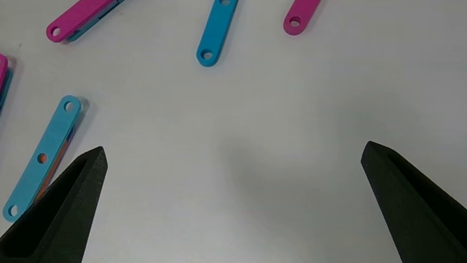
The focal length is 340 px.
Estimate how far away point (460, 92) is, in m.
0.24
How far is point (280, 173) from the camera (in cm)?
25.8
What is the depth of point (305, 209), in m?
0.25
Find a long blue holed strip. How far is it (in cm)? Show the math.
Position in the image: (56, 137)
Edge pixels: (11, 221), (77, 98)
Size in pixels = sqrt((77 - 11)^2 + (221 - 98)^2) = 140 px
Physical size: about 11.7 cm
Distance = focal length * physical size / size in pixels = 340 * 11.7 / 140 = 28.4 cm
